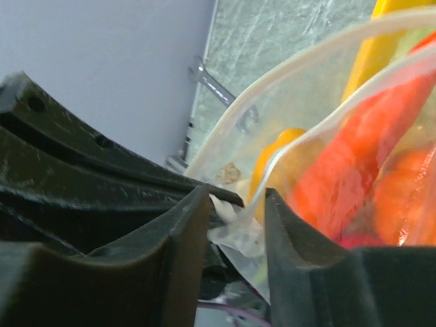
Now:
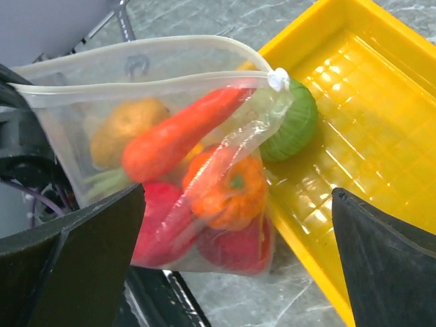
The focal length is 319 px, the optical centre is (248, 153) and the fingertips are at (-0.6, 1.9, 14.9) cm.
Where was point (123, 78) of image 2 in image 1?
[241, 136]
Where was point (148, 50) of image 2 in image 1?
[256, 96]
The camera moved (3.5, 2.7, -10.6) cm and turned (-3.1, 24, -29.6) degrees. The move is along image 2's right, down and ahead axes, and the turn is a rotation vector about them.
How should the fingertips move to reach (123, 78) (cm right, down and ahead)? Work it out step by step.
In image 1: (241, 136)
Lens distortion: small
With the camera's turn undone = (241, 136) rotated by (3.1, -24, 29.6) degrees = (119, 79)
Parallax in x = 119 - 123 = -4 px, too small to triangulate
Depth ≈ 27.9 cm
Right of the camera = (x - centre x) · depth / focal length = (123 - 248) · 27.9 / 319 = -10.9 cm
Down from the camera = (y - centre y) · depth / focal length = (78 - 153) · 27.9 / 319 = -6.6 cm
From the fingertips = (right, down, depth) - fingertips = (-10.9, -6.6, 27.9) - (-0.6, 1.9, 14.9) = (-10.3, -8.5, 13.0) cm
Between the fingers? no
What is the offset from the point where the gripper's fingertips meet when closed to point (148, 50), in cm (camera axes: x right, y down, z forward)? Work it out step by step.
In image 1: (256, 96)
Lens distortion: small
With the camera's turn undone = (256, 96) rotated by (3.1, -24, 29.6) degrees = (157, 51)
Parallax in x = 157 - 148 = 9 px, too small to triangulate
Depth ≈ 27.7 cm
Right of the camera = (x - centre x) · depth / focal length = (148 - 248) · 27.7 / 319 = -8.7 cm
Down from the camera = (y - centre y) · depth / focal length = (50 - 153) · 27.7 / 319 = -8.9 cm
From the fingertips = (right, down, depth) - fingertips = (-8.7, -8.9, 27.7) - (-0.6, 1.9, 14.9) = (-8.1, -10.8, 12.8) cm
Between the fingers? no
